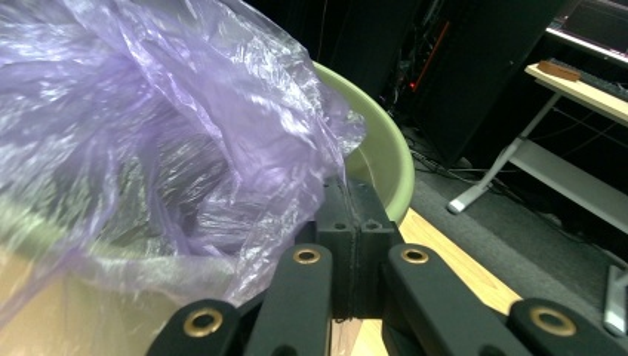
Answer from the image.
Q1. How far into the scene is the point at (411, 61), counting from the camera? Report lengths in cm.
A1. 184.2 centimeters

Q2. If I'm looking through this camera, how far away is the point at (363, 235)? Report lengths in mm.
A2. 79 millimeters

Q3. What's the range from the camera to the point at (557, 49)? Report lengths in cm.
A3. 141.9 centimeters

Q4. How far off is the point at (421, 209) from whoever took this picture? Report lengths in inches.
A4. 62.3 inches

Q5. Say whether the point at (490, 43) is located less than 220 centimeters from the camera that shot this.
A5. yes

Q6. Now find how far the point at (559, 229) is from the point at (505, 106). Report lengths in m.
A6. 0.826 meters

